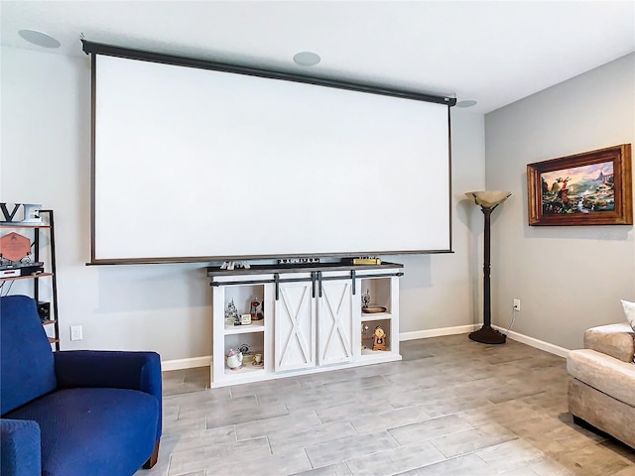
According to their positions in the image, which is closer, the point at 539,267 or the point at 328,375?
the point at 328,375

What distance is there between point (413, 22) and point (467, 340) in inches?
129

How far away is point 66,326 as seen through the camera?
9.30 feet

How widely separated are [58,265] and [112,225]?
66 cm

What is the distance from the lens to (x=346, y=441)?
205cm

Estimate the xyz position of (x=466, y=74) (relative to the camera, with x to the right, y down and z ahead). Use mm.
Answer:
(1406, -1537, 3184)

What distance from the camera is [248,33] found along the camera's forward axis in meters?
2.52

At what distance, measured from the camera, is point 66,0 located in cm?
214

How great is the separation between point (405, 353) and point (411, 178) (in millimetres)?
1819

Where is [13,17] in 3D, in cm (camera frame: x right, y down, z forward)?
(-206, -150, 229)

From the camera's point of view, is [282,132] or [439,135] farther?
[439,135]

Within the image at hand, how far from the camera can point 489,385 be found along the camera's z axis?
2785 mm

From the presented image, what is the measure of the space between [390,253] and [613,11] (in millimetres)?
2385

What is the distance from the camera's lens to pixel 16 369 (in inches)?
63.6

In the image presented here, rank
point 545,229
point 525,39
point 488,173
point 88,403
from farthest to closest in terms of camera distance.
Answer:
point 488,173 → point 545,229 → point 525,39 → point 88,403

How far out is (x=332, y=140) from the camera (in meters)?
3.22

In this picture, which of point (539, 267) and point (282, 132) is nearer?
point (282, 132)

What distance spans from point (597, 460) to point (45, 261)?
159 inches

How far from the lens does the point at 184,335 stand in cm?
314

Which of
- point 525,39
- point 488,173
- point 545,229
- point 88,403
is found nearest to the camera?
point 88,403

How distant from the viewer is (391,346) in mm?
3369

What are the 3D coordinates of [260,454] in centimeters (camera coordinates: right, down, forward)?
(-33, 124, 193)

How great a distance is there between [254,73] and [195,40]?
0.53 m
